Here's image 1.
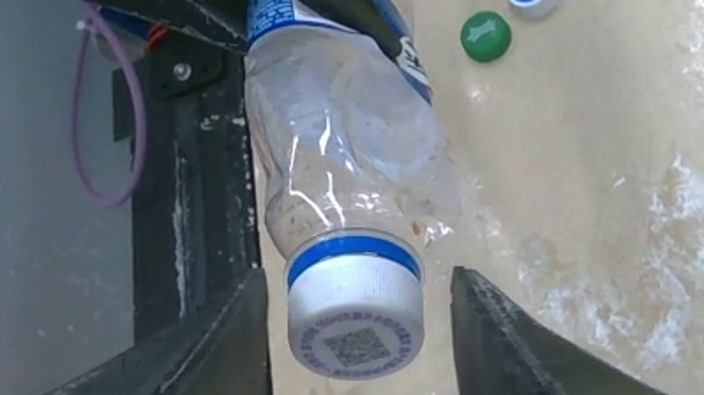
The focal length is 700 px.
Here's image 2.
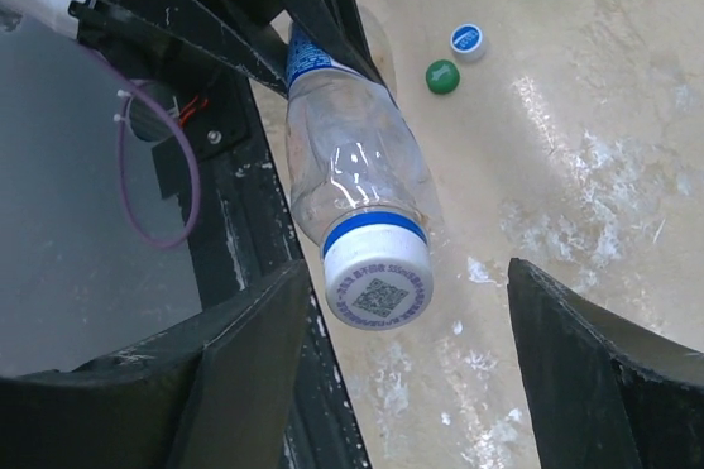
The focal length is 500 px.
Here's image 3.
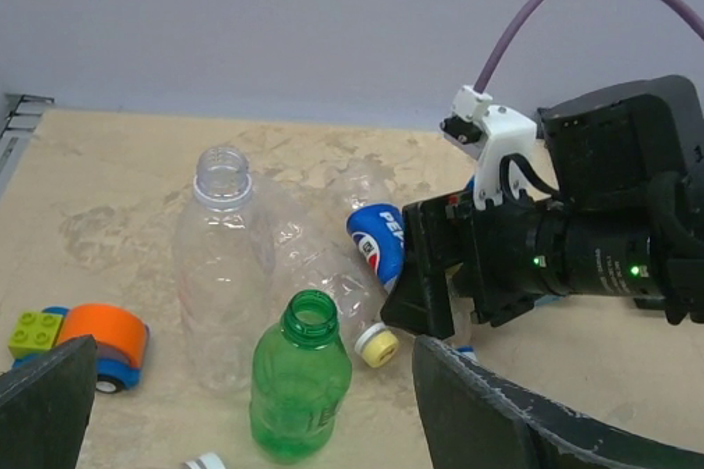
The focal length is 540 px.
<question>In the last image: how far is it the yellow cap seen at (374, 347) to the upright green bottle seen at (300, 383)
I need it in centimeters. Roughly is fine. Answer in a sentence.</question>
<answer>They're about 13 centimetres apart.</answer>
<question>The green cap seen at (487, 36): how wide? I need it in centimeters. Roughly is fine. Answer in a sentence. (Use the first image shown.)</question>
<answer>I'd say 3 centimetres.</answer>
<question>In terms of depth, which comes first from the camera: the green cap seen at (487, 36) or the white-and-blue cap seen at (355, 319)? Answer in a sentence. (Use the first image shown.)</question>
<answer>The white-and-blue cap is nearer the lens.</answer>
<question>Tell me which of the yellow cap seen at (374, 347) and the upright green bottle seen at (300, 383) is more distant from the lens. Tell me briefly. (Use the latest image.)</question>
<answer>Probably the yellow cap.</answer>
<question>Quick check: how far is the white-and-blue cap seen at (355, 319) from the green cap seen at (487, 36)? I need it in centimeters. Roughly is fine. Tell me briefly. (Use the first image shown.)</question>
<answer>Looks like 31 centimetres.</answer>
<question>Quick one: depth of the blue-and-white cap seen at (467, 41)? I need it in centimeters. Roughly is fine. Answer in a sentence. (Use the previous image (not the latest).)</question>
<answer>I'd say 44 centimetres.</answer>
